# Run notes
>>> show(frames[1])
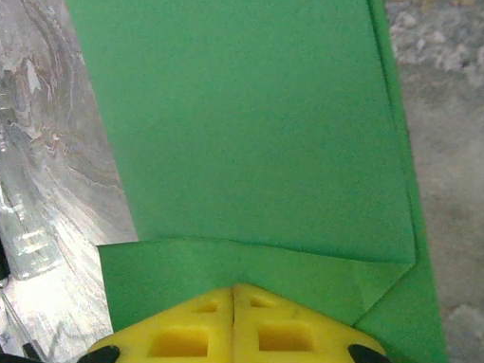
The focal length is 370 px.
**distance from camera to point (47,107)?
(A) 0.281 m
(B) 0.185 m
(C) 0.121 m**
B

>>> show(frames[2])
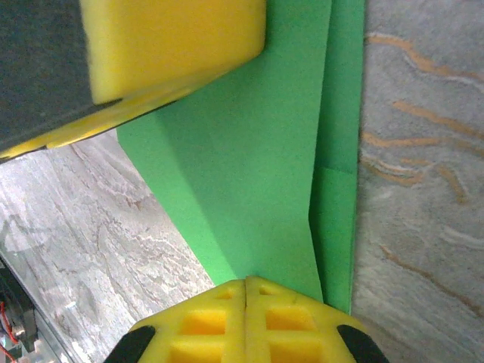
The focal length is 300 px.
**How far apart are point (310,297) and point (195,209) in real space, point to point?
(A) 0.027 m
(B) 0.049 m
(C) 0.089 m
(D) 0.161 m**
B

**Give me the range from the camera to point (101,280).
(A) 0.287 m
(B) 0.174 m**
B

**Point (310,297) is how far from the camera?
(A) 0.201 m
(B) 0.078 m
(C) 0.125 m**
B

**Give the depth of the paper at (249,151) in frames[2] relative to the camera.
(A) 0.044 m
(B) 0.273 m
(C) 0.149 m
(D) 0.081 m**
D

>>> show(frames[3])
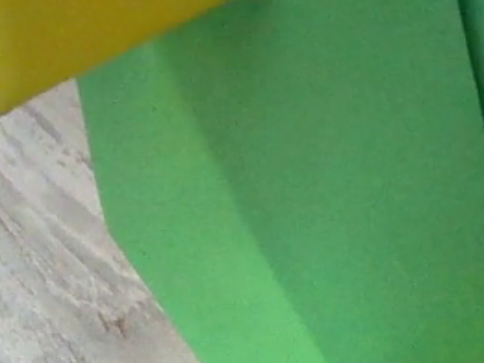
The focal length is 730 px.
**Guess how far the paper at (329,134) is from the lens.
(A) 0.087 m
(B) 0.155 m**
A

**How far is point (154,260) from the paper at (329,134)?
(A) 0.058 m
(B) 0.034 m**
A

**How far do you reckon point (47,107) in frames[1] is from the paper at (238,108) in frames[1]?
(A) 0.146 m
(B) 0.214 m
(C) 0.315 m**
A

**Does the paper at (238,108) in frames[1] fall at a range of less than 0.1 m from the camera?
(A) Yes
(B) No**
A

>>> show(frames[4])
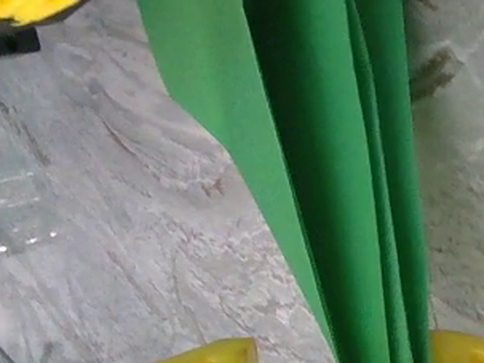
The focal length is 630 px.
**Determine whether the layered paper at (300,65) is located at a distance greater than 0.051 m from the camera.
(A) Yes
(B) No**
A

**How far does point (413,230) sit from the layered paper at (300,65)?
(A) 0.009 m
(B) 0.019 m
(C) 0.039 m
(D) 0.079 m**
C

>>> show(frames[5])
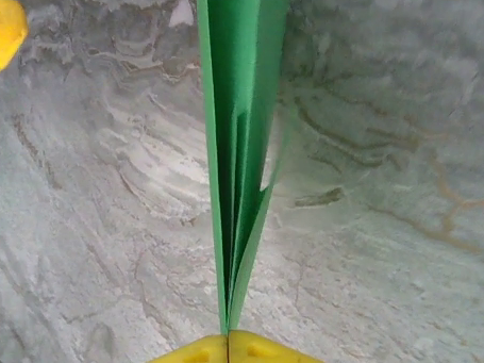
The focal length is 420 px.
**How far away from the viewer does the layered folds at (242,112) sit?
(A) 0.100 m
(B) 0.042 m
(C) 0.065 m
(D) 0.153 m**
A

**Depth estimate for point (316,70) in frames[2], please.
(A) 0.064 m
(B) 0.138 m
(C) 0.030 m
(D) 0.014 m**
A

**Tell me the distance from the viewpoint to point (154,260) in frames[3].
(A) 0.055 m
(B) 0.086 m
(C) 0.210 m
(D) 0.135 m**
D

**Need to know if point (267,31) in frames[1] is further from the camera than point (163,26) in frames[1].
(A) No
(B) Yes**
A

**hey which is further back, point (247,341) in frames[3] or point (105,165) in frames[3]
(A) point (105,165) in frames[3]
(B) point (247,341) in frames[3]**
A

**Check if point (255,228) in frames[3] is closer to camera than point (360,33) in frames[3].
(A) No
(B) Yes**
A

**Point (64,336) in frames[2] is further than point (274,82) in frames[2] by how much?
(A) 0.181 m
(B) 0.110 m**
A

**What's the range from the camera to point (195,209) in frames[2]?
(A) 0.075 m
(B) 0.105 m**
B

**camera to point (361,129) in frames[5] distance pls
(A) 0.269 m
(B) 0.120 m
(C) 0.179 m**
C

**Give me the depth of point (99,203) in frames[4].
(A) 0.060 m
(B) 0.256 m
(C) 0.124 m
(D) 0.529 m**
B

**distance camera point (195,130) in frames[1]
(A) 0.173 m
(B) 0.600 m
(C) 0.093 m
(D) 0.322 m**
C

